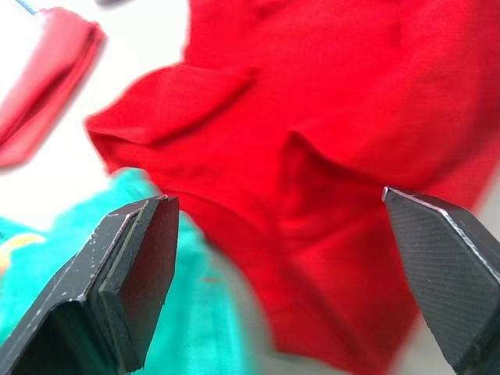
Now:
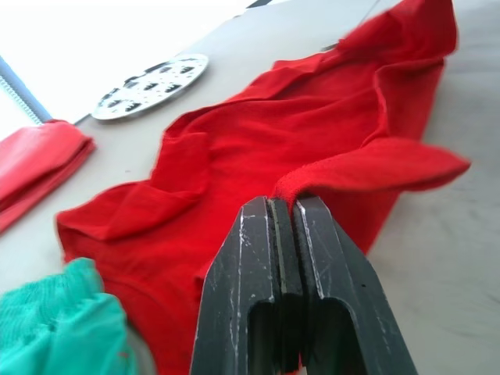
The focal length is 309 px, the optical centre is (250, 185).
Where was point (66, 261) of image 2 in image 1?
[110, 173]
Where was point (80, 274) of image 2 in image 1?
[131, 187]
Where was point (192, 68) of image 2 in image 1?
out of view
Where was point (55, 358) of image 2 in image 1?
hidden
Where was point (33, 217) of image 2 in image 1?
[60, 128]
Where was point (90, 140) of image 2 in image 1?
[95, 26]
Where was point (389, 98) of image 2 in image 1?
out of view
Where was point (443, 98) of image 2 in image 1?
out of view
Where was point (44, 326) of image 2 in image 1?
hidden
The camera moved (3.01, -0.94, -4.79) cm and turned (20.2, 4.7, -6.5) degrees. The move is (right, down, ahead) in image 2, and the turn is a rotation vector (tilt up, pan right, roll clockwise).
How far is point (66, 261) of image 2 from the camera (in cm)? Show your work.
In image 1: (110, 173)
Lens distortion: small
Without the rotation = (110, 173) rotated by (-20.2, -4.7, 6.5) degrees = (67, 268)
Shift in y = 268 - 261 = 7 px, too small to triangulate
Depth by eye ≈ 23.3 cm
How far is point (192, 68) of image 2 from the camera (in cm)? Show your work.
In image 1: out of view, so can't triangulate
Depth by eye ≈ 50.0 cm
